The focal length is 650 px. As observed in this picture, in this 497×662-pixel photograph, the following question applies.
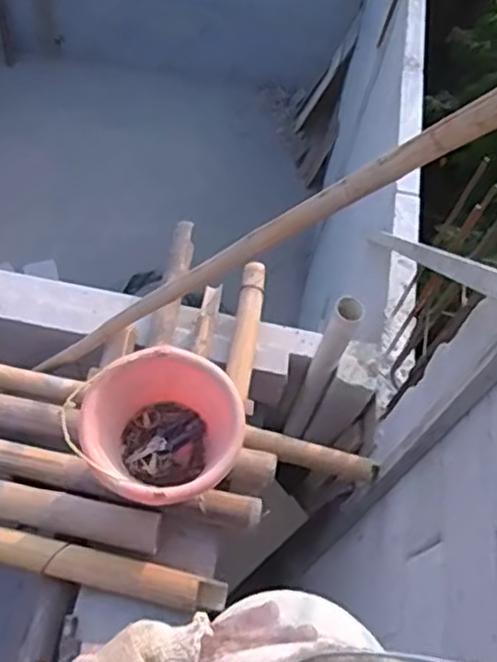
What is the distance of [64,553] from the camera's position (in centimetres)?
129.6

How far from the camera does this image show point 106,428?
1.260m

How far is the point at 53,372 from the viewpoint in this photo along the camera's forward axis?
60.22 inches

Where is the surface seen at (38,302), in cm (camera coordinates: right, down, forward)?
(-54.1, -7.5, 163.3)

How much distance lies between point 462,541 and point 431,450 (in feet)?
0.731

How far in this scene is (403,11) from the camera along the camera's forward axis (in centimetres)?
236.2

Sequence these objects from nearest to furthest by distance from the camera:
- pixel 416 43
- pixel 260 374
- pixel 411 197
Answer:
1. pixel 260 374
2. pixel 411 197
3. pixel 416 43

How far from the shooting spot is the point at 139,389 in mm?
1305

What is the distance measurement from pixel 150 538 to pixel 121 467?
0.481 feet

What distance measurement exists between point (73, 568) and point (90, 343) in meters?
0.425

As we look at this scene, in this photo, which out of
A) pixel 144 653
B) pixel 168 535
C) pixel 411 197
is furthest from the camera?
pixel 411 197

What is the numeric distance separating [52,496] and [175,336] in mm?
491

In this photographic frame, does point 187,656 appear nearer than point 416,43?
Yes

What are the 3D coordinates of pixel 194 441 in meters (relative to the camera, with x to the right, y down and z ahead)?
(-0.114, 0.220, 1.374)

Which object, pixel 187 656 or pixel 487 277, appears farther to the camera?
pixel 487 277

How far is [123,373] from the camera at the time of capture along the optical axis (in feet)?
4.090

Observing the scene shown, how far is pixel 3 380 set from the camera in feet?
4.801

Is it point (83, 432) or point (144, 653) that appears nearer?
point (144, 653)

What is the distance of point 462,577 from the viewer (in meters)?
1.010

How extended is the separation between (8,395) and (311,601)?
3.534 ft

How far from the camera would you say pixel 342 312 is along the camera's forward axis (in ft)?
4.820

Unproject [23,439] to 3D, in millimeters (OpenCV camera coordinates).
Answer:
(-477, 226, 1385)

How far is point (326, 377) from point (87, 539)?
0.669 m
